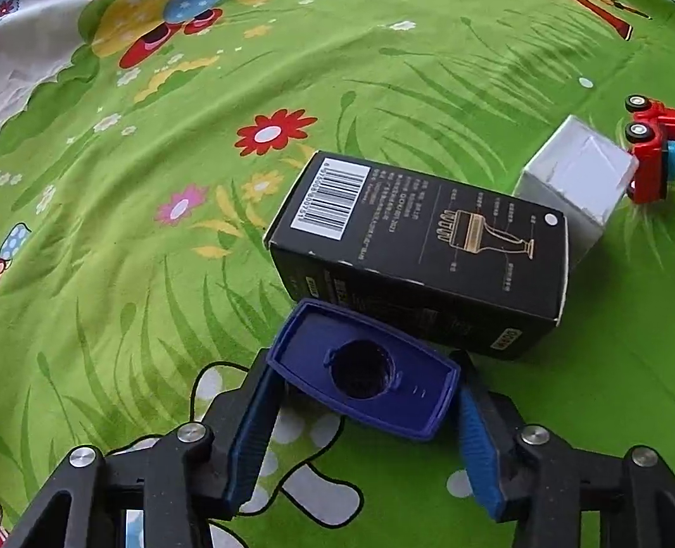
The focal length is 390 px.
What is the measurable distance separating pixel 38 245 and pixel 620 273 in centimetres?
28.7

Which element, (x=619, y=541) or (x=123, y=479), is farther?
(x=123, y=479)

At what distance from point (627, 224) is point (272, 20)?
0.886 ft

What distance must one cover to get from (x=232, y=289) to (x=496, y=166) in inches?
4.94

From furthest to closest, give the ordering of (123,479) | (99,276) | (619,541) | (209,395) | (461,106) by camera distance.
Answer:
(461,106) → (99,276) → (209,395) → (123,479) → (619,541)

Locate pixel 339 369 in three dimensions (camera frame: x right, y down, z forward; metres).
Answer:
(0.000, 0.026, 0.104)

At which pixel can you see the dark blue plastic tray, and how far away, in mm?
(365, 379), 104 mm

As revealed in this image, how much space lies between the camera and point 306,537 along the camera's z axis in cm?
10.4

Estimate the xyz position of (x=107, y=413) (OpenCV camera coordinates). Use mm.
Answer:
(-89, 54, 125)

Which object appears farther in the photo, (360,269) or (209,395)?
(209,395)

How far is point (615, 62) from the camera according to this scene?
0.196 meters

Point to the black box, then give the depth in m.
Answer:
(419, 255), 0.102 m

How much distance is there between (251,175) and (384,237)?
93 millimetres

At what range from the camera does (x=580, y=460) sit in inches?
2.58

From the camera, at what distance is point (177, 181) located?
17.8 cm

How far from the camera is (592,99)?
0.585 ft

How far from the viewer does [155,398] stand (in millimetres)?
127

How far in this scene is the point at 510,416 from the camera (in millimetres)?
82

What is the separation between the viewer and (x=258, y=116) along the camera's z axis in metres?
0.193
